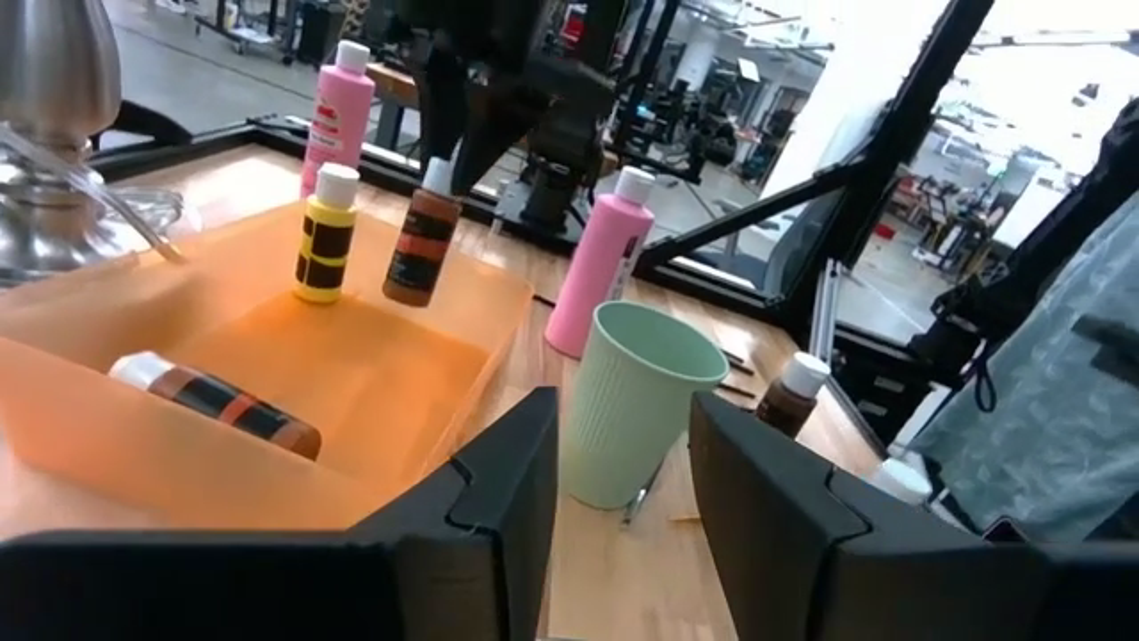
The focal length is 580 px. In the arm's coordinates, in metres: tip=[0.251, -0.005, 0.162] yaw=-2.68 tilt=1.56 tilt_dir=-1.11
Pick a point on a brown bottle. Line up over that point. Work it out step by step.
Brown bottle: at (214, 396)
Where the gripper would land: below the image
Offset right in the image ≈ -0.148 m
Offset up in the image ≈ 0.154 m
Image right, in the arm's axes = (cos(yaw), sin(yaw)) = (cos(-2.68), sin(-2.68)) = (-0.895, -0.445)
Image up, in the arm's axes = (-sin(yaw), cos(yaw)) = (0.445, -0.895)
Move = offset right * image right + offset up * image up = -0.148 * (-0.895, -0.445) + 0.154 * (0.445, -0.895) = (0.201, -0.072) m
Target = tip + move = (0.251, -0.005) + (0.201, -0.072) = (0.452, -0.077) m
Length of the move = sqrt(0.201^2 + (-0.072)^2) = 0.214 m
Lined up already (within 0.02 m)? 0.214 >= 0.02, so no
